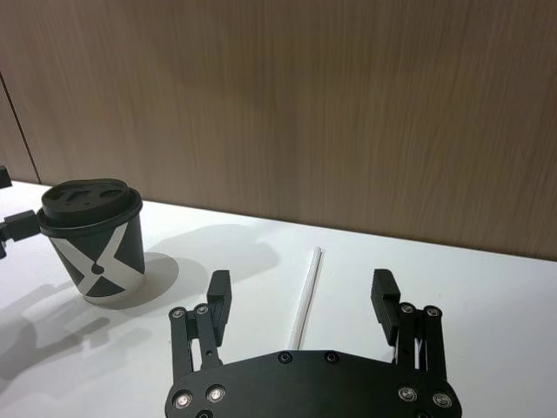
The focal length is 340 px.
The distance between the camera and point (458, 33) comes out to 31.3 centimetres.
A string stretched from the straw located at (305, 292) to point (111, 307) would measure 19.0 centimetres.
From the look of it, the straw located at (305, 292) is 34.6 centimetres from the camera.
From the camera's viewpoint, the closer of point (234, 33) and point (33, 374) is point (33, 374).
Comparing point (470, 347) with point (111, 307), the object at greater depth is point (111, 307).
Of point (394, 146) and point (463, 387), the one sitting further away is point (394, 146).
